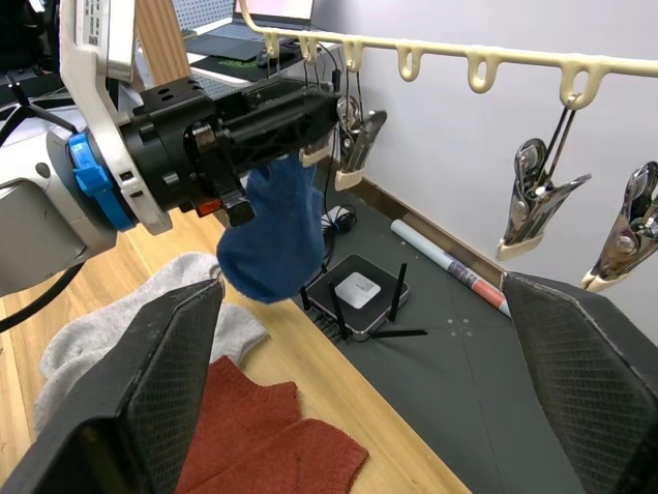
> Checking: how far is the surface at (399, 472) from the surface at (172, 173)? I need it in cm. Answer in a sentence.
The estimated distance from the surface at (172, 173) to the surface at (399, 472) is 26.2 centimetres.
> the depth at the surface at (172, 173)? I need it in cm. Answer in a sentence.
The estimated depth of the surface at (172, 173) from the camera is 19.1 centimetres.
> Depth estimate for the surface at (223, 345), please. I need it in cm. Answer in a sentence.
The surface at (223, 345) has a depth from the camera of 38.5 centimetres.
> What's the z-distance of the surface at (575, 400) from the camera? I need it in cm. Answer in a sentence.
In this image, the depth of the surface at (575, 400) is roughly 7.5 centimetres.
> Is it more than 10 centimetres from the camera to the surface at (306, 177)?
Yes.
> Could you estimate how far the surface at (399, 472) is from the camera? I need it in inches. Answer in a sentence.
Measured from the camera, the surface at (399, 472) is 11.8 inches away.
